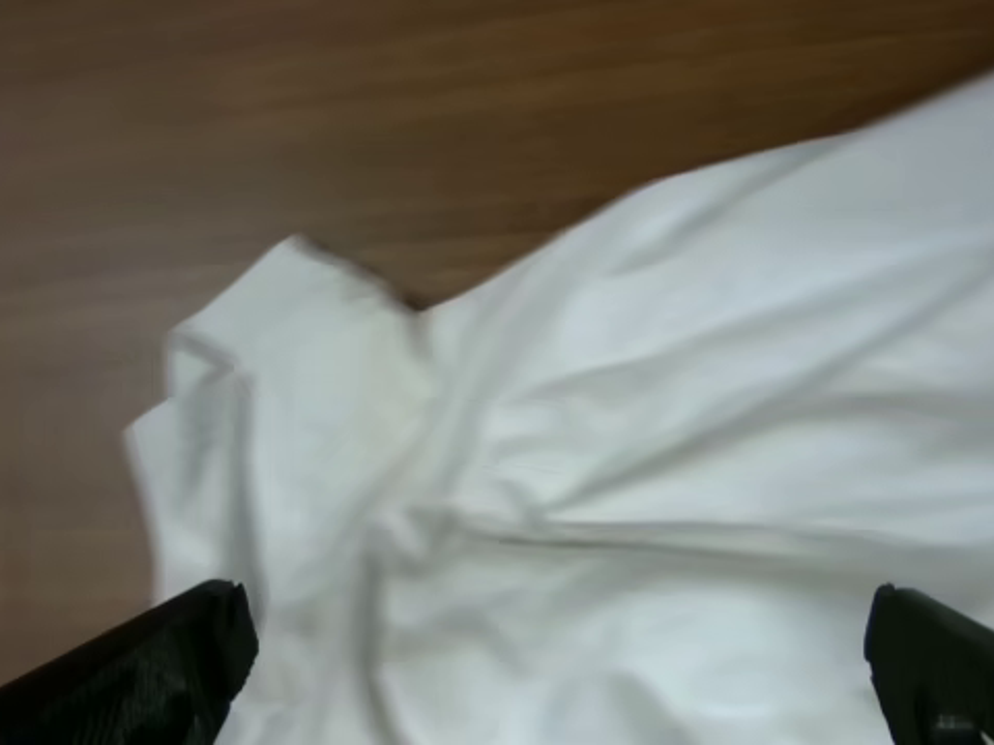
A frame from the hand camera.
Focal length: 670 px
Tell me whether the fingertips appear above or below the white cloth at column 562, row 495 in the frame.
below
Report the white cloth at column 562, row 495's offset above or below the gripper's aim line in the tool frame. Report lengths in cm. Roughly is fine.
down: 8 cm
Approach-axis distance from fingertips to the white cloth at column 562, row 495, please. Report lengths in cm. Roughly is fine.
approx. 14 cm
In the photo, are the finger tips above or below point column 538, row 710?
above
